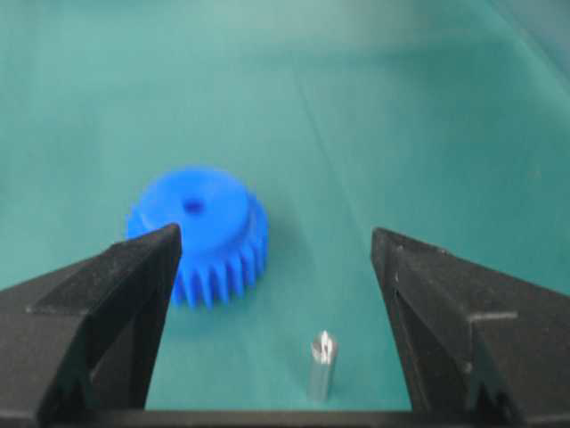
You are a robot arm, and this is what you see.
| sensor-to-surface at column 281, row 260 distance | 34.6 centimeters |
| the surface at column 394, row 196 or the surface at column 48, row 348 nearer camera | the surface at column 48, row 348 |
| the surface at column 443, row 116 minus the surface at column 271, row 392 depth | 14.9 centimeters |
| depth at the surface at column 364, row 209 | 37.4 centimeters |
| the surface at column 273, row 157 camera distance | 40.8 centimeters |
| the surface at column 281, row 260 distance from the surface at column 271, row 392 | 8.3 centimeters |
